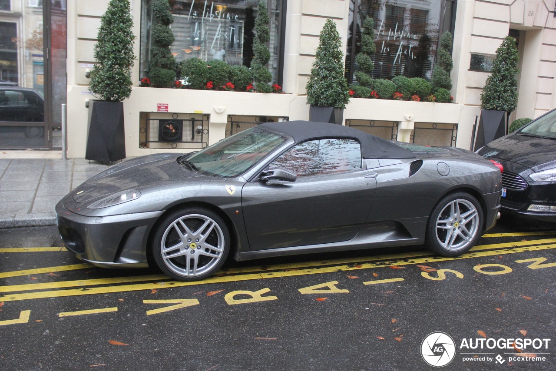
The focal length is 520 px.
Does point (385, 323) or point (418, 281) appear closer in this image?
point (385, 323)

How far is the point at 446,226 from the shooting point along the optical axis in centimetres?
550

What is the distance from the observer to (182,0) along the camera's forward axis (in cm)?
1123

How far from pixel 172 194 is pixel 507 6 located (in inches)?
468

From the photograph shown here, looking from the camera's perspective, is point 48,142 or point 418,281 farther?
point 48,142

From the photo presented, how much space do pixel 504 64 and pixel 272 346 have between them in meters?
11.0

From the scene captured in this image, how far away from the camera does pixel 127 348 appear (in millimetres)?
3430

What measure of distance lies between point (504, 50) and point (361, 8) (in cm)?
350

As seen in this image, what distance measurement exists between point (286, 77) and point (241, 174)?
7.53 meters

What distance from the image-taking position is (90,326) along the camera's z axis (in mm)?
3719

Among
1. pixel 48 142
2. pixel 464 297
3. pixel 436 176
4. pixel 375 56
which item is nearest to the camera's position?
pixel 464 297

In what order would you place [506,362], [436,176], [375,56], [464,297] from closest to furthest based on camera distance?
[506,362] < [464,297] < [436,176] < [375,56]

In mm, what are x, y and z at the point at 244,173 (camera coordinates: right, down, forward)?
(-302, -112, 4762)

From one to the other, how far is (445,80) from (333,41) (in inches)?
143

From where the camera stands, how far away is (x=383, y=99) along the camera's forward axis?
12289 millimetres

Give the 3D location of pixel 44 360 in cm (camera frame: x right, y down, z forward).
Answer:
(-145, 108, 325)

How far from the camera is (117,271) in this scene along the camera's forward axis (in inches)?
188

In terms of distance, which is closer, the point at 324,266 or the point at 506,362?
the point at 506,362

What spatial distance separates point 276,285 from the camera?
4617mm

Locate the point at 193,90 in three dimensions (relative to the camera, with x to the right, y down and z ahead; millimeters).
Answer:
(-1735, -1969, 10820)

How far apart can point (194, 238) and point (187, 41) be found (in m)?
7.84

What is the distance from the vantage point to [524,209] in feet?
21.3

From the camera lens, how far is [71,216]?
4461 mm
